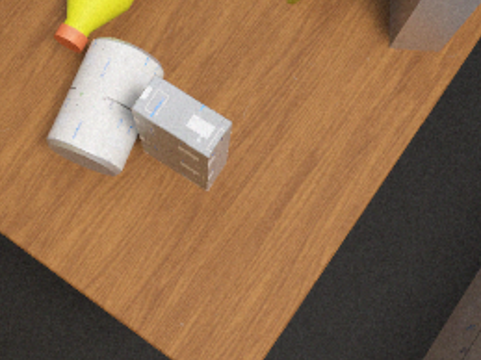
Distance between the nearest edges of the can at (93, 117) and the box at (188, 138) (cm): 0.7 centimeters
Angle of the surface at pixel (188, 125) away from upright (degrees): 90°
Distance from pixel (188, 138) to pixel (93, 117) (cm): 11.6 centimeters
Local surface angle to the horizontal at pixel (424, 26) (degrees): 90°
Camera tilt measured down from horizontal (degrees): 78°
